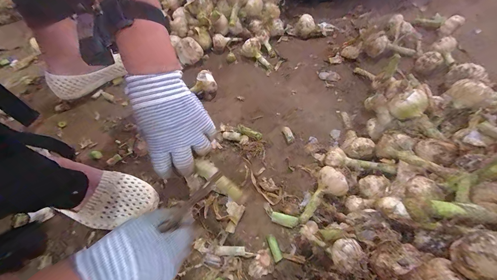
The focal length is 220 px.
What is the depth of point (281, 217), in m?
0.387
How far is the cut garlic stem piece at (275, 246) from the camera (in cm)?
36.4
